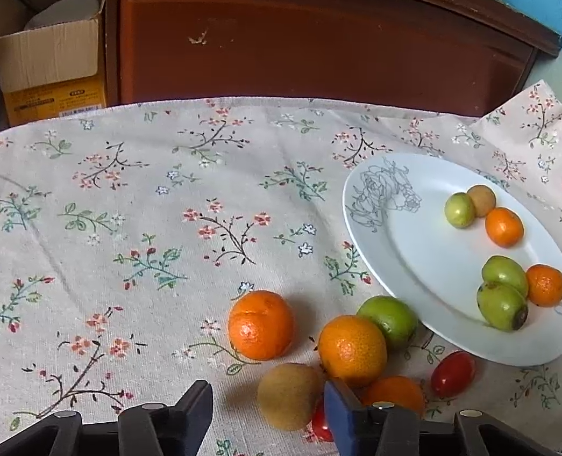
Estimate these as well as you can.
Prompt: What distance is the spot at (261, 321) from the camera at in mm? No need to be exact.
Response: 178 mm.

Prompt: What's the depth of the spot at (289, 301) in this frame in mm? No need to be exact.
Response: 216 mm.

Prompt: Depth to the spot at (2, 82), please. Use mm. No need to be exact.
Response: 357 mm.

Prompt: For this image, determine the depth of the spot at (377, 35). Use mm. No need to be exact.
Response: 338 mm.

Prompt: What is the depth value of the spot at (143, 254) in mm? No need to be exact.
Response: 223 mm.

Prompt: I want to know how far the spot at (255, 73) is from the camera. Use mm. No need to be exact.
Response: 341 mm.

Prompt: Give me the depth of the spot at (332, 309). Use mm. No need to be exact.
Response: 217 mm.

